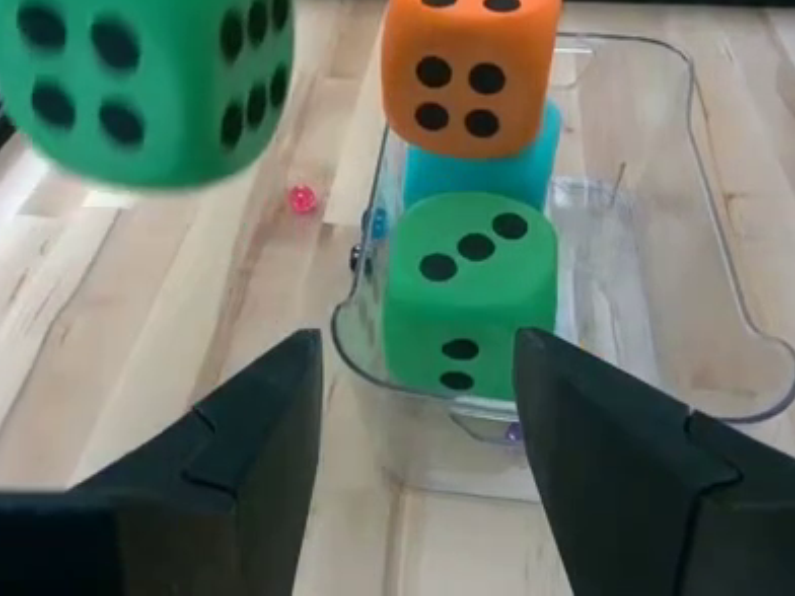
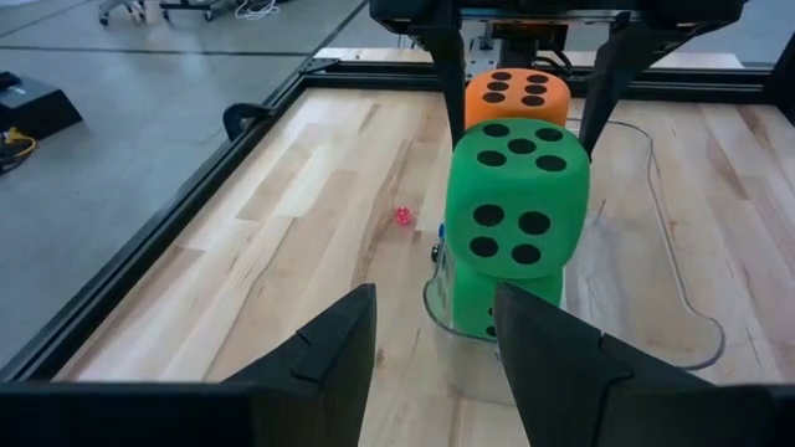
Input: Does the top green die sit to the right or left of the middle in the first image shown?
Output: Left
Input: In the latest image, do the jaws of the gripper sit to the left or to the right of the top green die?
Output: Left
